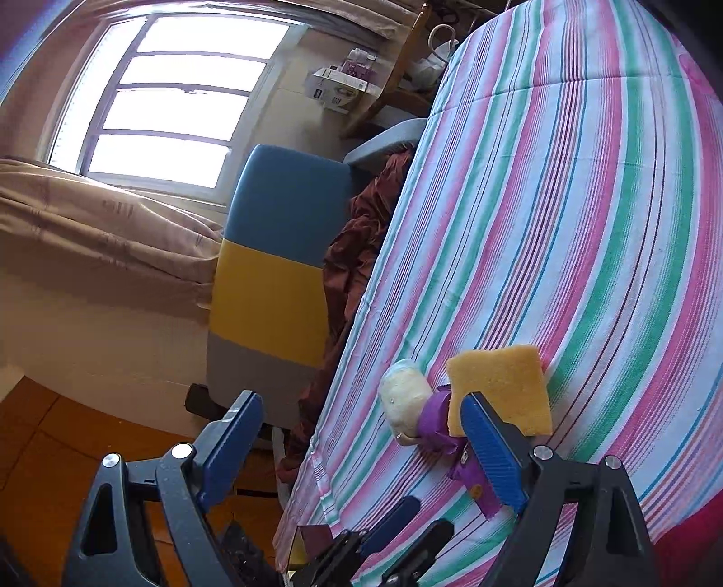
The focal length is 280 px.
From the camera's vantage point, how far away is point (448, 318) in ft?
0.86

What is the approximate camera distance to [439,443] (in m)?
0.19

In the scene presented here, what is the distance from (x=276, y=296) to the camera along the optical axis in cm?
96.6

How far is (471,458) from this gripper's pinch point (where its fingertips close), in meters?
0.10

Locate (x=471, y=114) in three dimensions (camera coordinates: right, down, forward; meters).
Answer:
(0.144, -0.262, 0.268)

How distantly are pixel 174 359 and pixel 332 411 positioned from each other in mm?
1187

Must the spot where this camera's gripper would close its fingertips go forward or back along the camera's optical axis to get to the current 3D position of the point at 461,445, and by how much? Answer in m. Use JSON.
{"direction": "forward", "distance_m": 0.043}

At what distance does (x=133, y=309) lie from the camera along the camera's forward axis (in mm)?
1074

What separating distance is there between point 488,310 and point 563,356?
8.3 cm

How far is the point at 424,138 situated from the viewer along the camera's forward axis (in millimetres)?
373

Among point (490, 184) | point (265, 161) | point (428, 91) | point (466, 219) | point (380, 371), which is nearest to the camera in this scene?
point (490, 184)

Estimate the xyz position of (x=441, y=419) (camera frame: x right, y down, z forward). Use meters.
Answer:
(0.061, 0.076, 0.190)

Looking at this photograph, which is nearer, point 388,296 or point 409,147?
point 388,296

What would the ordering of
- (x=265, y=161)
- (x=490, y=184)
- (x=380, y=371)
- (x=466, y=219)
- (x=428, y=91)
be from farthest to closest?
1. (x=265, y=161)
2. (x=428, y=91)
3. (x=380, y=371)
4. (x=466, y=219)
5. (x=490, y=184)

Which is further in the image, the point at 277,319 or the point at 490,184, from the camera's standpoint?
the point at 277,319

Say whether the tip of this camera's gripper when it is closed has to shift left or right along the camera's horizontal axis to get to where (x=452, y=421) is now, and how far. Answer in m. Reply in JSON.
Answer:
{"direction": "right", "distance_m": 0.056}

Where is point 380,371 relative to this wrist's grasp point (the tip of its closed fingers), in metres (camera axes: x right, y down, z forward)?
(0.027, 0.036, 0.231)

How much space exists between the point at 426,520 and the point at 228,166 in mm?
1376

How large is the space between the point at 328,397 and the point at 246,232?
0.68m

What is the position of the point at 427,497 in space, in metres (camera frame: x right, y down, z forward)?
(0.064, 0.173, 0.218)

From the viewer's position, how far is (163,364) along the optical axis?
120.9 centimetres

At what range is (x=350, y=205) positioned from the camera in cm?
67.5

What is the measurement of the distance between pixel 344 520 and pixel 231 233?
3.082ft

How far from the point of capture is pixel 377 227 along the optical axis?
0.60 meters

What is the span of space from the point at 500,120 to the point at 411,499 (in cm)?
37.1

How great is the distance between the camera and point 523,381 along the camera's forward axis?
0.443 ft

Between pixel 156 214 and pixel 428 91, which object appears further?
pixel 156 214
